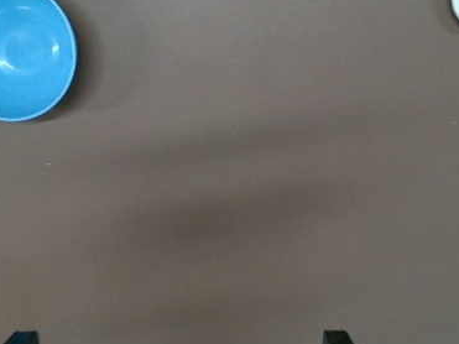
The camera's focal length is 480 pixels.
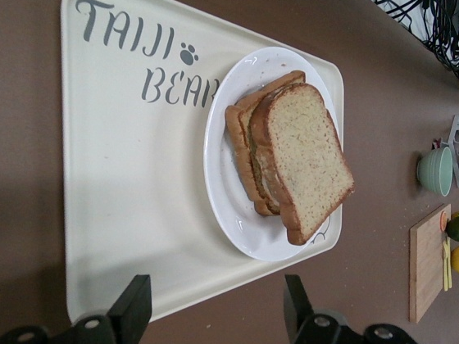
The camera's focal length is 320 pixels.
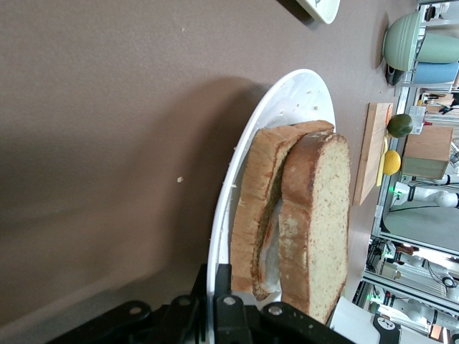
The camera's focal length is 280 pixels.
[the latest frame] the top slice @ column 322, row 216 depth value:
16.2 cm
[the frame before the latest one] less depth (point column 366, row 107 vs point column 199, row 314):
point column 199, row 314
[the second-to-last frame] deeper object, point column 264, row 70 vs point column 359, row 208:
point column 359, row 208
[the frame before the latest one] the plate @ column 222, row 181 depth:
32.1 cm
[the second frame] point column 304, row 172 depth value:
31.1 cm
